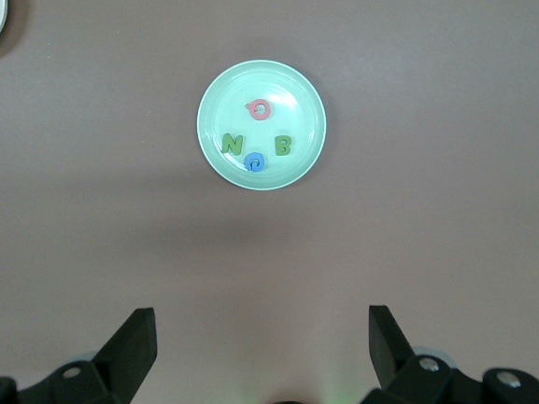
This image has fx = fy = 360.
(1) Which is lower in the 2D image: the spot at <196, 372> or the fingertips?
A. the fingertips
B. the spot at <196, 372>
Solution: B.
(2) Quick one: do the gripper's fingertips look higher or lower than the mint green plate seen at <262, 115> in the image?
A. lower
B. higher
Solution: A.
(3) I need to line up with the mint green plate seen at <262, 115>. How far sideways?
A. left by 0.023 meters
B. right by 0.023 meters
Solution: A.
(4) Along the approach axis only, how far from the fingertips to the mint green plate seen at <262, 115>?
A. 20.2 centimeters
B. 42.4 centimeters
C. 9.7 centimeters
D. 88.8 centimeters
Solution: B.
